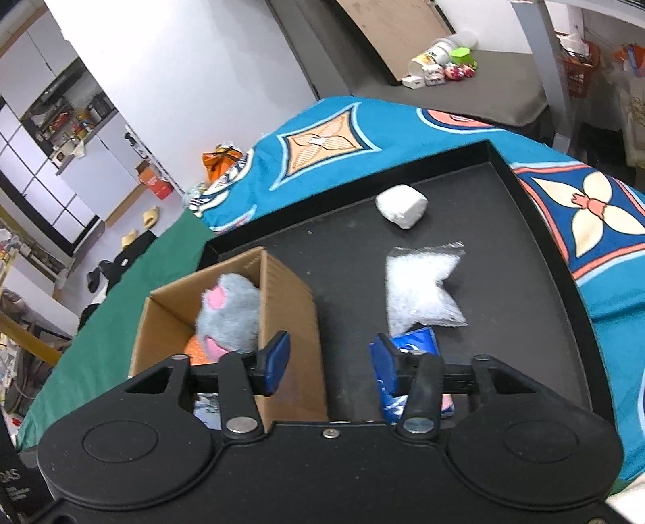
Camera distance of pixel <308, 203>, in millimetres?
361

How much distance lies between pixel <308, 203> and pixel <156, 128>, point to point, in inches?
50

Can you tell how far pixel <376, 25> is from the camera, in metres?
0.56

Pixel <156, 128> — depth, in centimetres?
116

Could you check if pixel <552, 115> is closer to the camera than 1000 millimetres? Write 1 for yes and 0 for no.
1

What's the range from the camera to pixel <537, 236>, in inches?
9

